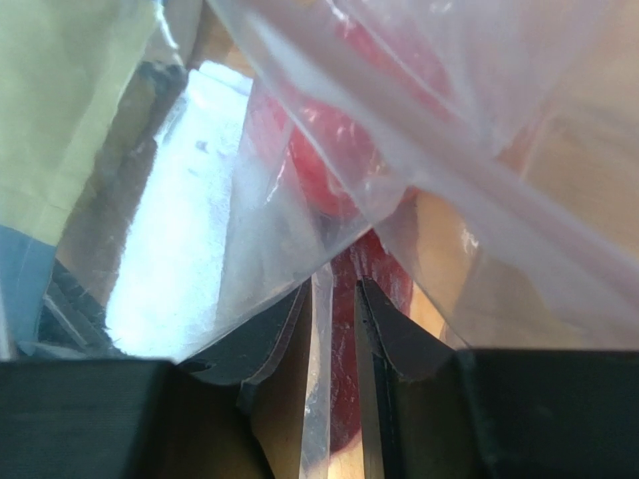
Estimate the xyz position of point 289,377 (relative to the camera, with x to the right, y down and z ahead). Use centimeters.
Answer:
(-0.6, 3.0, 9.2)

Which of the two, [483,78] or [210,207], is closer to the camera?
[483,78]

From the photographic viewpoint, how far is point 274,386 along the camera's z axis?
7.4 cm

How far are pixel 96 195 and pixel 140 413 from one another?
0.35 m

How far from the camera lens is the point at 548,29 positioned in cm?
21.1

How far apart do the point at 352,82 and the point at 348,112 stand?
20mm

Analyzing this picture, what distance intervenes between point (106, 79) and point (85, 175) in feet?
0.24

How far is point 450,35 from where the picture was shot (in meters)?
0.23

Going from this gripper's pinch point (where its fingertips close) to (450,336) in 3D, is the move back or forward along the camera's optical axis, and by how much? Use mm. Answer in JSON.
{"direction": "forward", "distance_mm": 62}

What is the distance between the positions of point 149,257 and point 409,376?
8.82 inches

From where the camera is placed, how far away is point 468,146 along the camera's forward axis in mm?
218

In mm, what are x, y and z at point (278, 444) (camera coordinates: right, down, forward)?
(-7, 37, 78)

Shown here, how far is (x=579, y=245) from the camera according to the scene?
0.631ft

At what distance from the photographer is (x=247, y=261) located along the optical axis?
0.25 meters

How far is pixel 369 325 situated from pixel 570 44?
192mm

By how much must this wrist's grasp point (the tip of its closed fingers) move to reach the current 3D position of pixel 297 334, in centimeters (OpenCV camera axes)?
(-0.9, 0.7, -4.3)

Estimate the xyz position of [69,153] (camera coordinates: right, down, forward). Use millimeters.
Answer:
(-185, -64, 320)

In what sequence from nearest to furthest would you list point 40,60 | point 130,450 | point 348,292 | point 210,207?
point 130,450 → point 348,292 → point 210,207 → point 40,60

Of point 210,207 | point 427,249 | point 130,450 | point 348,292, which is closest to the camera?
point 130,450

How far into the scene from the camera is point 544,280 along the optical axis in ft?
0.65

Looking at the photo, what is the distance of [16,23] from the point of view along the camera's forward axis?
28.0 centimetres

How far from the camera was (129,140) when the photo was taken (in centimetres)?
33.3

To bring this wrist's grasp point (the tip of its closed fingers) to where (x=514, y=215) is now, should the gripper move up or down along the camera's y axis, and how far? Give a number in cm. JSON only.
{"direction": "up", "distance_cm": 2.9}

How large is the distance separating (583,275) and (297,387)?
0.500 ft

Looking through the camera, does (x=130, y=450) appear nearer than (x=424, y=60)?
Yes

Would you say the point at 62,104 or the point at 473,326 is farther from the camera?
the point at 62,104

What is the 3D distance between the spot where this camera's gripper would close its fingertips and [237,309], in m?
0.12
